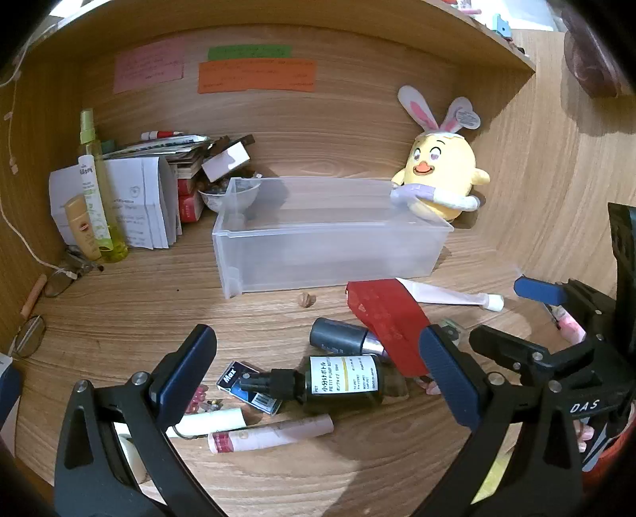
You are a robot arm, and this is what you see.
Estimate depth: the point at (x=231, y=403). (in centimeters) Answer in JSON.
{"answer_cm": 15.0}

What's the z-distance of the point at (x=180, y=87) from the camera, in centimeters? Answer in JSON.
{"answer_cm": 29.9}

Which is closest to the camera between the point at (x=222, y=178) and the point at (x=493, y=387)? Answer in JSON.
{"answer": "point at (x=493, y=387)"}

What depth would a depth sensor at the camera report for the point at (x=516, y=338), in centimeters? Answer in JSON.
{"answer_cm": 9.8}

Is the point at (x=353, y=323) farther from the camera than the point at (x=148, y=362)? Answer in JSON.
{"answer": true}

